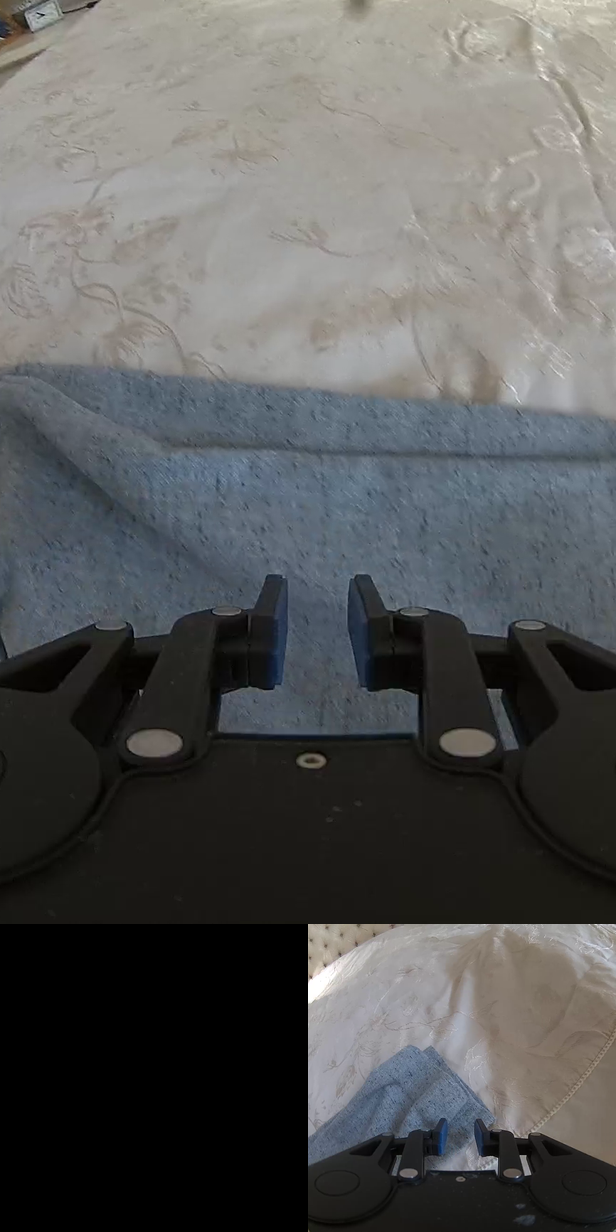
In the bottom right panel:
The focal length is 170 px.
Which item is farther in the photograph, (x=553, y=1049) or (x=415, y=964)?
(x=415, y=964)

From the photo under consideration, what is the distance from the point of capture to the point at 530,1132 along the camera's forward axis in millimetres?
164

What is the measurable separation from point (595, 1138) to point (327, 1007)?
2.896 feet

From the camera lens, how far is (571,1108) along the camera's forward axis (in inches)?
5.92

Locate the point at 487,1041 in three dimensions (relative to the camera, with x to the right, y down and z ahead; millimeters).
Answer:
(34, -49, 233)

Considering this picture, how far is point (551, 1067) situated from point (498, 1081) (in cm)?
6.4

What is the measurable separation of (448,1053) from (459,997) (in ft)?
0.373

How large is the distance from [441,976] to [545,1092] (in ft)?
1.052

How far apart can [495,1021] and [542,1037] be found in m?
0.073

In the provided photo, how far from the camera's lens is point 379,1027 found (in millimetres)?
309

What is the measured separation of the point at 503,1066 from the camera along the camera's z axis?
209 millimetres

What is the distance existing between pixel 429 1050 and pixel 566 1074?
0.180m

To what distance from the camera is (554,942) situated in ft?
0.564

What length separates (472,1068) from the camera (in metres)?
0.219

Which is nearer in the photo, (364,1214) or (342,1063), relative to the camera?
(364,1214)

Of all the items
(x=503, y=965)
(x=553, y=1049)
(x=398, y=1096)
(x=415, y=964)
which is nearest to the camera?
(x=553, y=1049)

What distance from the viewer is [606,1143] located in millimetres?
117

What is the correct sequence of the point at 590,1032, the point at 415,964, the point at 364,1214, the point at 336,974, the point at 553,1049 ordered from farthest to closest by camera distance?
1. the point at 336,974
2. the point at 415,964
3. the point at 553,1049
4. the point at 590,1032
5. the point at 364,1214

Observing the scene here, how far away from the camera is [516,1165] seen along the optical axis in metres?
0.060

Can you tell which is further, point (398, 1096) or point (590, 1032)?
point (398, 1096)

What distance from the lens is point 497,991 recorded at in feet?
0.797

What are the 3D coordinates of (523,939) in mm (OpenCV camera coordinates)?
(101, -228, 211)

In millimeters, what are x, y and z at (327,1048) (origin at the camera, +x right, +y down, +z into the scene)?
(-321, -72, 329)
